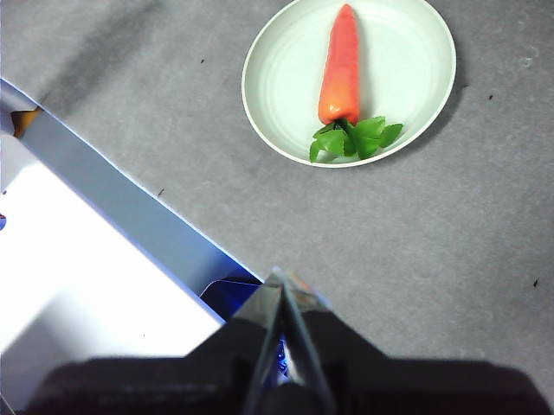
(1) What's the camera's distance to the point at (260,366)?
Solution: 8.6 centimetres
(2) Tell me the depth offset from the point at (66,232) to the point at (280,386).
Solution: -39.4 centimetres
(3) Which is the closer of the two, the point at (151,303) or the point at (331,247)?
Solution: the point at (331,247)
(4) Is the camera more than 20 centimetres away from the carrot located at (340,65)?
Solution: yes
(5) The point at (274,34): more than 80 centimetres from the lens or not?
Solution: no
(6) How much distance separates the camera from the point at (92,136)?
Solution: 45.5 centimetres
